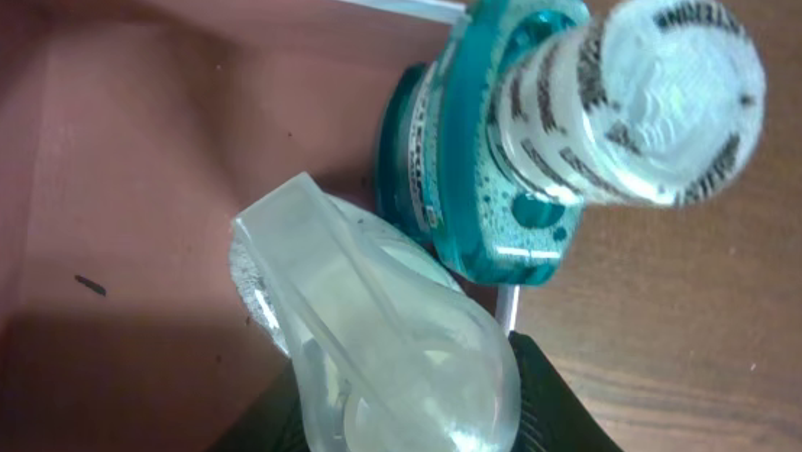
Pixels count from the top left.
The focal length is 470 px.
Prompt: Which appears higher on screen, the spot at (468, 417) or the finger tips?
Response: the finger tips

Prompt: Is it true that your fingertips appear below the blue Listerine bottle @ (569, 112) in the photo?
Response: yes

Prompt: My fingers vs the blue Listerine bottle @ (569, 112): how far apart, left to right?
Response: 2.6 centimeters right

